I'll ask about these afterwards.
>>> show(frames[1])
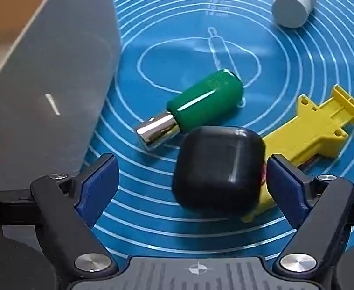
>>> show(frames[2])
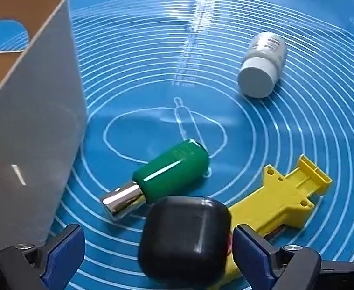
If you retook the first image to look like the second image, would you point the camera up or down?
up
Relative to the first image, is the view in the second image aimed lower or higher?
higher
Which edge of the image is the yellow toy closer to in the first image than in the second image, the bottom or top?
top
